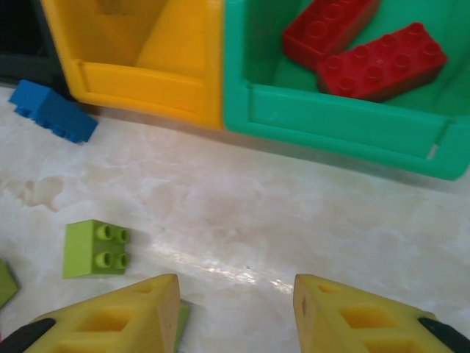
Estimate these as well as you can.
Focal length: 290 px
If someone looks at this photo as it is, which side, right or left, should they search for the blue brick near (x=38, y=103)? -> left
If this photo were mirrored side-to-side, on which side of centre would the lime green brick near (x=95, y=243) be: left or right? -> right
